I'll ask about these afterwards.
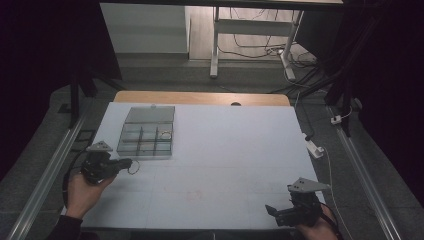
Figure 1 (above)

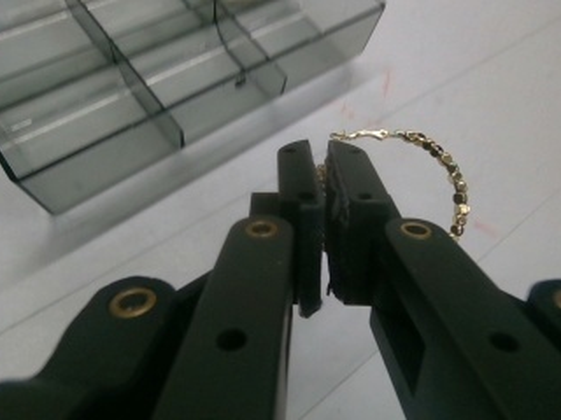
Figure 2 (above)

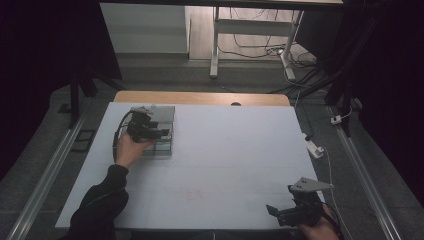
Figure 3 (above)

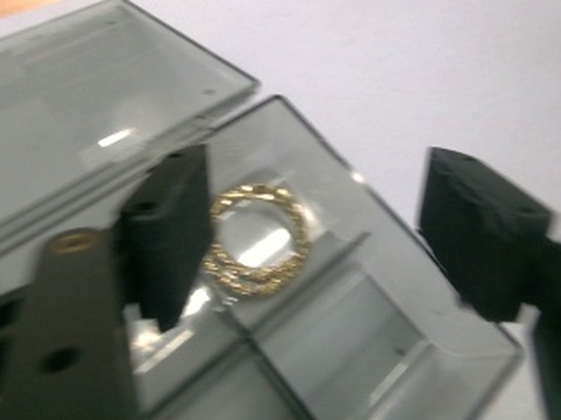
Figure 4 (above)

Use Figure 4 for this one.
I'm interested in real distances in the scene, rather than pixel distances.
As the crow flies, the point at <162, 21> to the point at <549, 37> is 25 cm.
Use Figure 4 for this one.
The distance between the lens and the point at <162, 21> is 21 cm.
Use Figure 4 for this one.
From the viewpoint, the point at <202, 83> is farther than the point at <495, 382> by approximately 4 cm.
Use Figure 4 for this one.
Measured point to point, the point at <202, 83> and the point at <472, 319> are 16 cm apart.
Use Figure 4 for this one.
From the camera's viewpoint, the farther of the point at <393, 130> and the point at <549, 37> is the point at <549, 37>.
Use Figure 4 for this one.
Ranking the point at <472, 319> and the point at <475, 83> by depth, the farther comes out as the point at <475, 83>.
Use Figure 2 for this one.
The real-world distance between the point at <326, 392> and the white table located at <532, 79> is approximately 24 cm.
